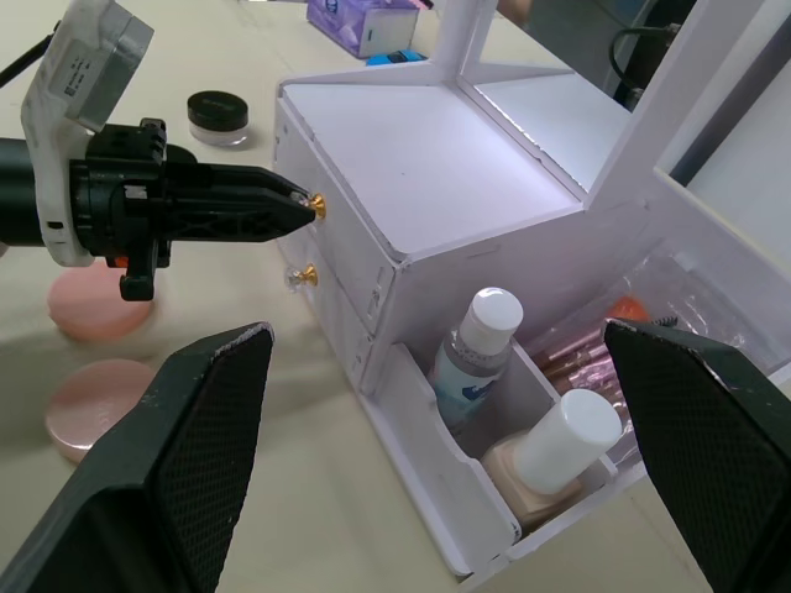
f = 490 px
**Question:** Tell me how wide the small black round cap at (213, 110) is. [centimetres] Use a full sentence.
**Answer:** The width across the small black round cap at (213, 110) works out to 5.1 cm.

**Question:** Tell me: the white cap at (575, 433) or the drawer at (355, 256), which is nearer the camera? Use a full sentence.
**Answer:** Of the white cap at (575, 433) and the drawer at (355, 256), the one in front from the camera's view is the white cap.

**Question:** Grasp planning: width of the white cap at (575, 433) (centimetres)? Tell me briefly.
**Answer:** The width of the white cap at (575, 433) is 2.4 cm.

